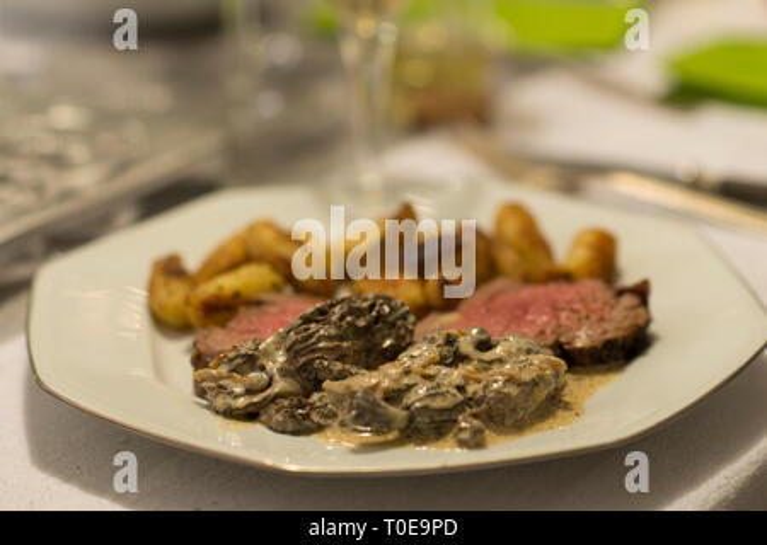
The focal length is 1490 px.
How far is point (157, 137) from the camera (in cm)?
74.4
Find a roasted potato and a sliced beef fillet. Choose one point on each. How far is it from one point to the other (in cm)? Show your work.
Roasted potato: at (230, 292), depth ≈ 56.9 cm
Sliced beef fillet: at (558, 317), depth ≈ 54.8 cm
Offset in the image plane ≈ 12.3 cm
Depth offset = 56.9 - 54.8 = 2.1 cm
Distance = √(offset in the image plane² + depth offset²) = √(12.3² + 2.1²) = 12.5 cm
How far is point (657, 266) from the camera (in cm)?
60.2
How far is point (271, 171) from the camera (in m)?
0.817
